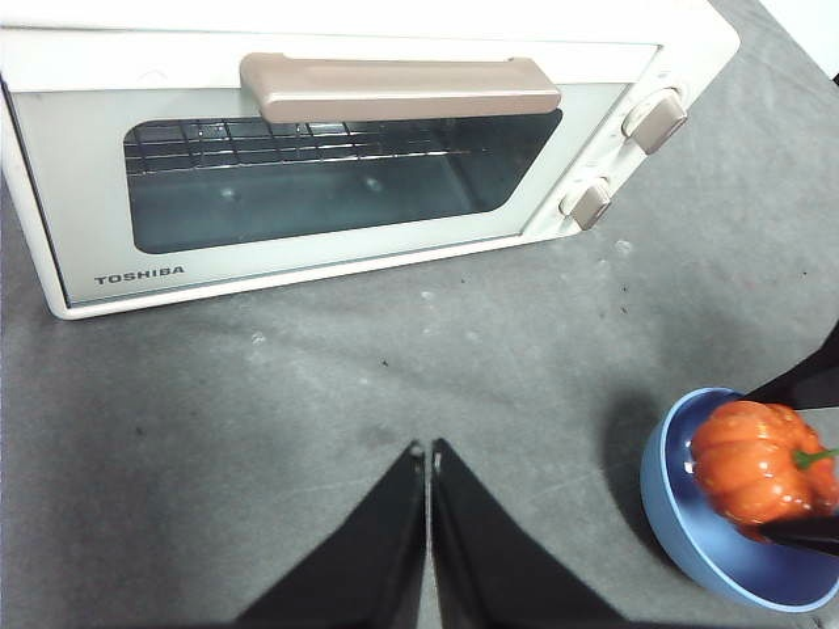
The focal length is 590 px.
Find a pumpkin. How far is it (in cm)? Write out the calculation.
Position in the image: (754, 463)
Edges: (709, 501), (815, 432)
Size in pixels = √((815 − 709)² + (501 − 432)²) = 126 px
Physical size ≈ 7.2 cm
Depth = focal length × physical size ÷ size in pixels = 590 × 7.2 ÷ 126 = 33.7 cm
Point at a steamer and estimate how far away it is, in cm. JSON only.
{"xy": [328, 157], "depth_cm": 41.6}
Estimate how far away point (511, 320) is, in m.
0.44
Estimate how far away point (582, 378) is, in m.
0.44
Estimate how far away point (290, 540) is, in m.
0.31
